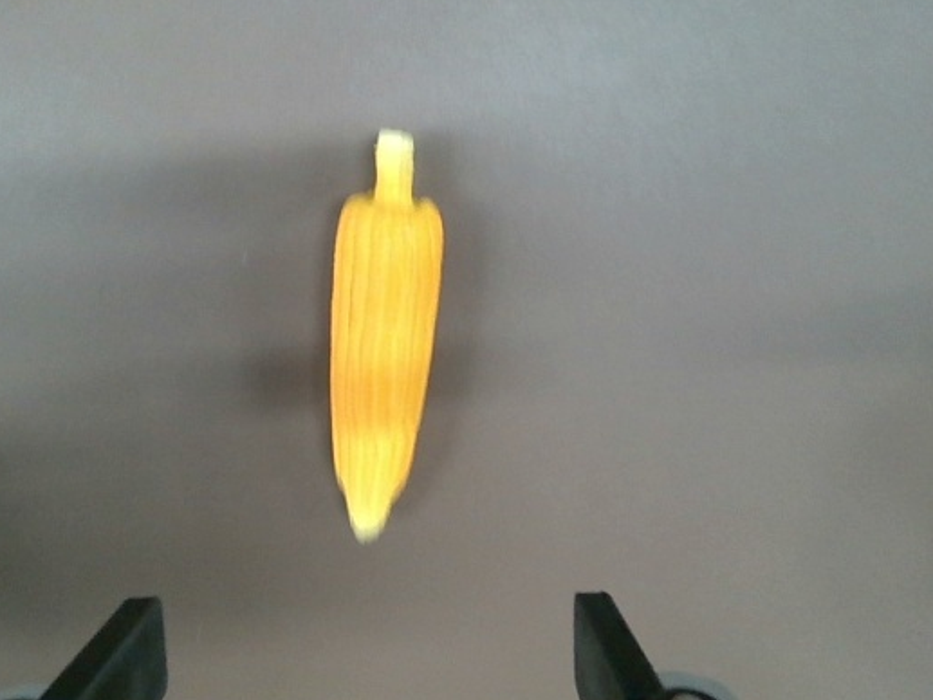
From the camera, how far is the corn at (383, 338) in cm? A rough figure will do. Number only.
33
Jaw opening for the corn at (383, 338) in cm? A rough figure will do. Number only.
5
